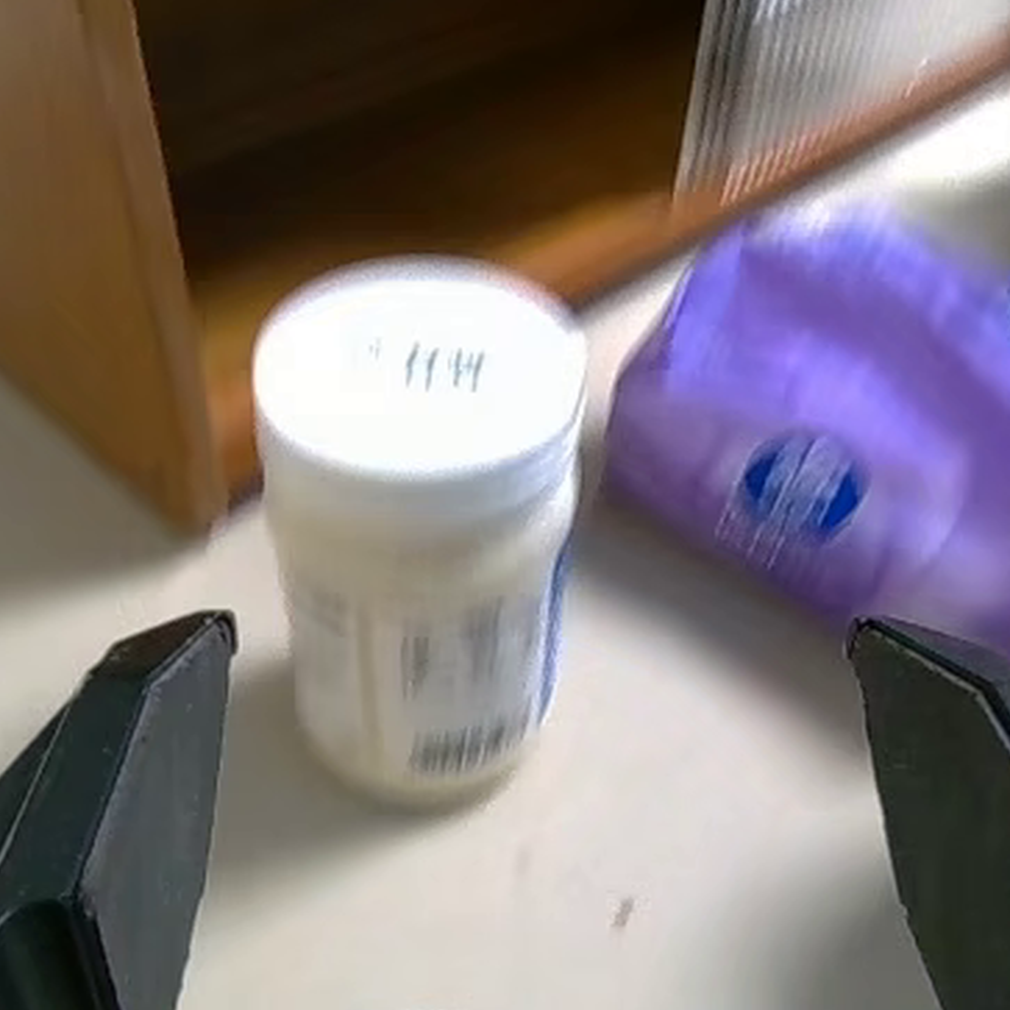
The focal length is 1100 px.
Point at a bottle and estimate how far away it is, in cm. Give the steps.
Location: (421, 382)
Opposite edges: (271, 530), (568, 530)
Size in the image = 568 - 271 = 297 px
Real size ~ 4.9 cm
Distance from the camera = focal length * real size / size in the image = 1100 * 4.9 / 297 = 18.1 cm
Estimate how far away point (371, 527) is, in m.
0.166
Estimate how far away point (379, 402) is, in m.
0.164
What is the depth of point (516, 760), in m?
0.213
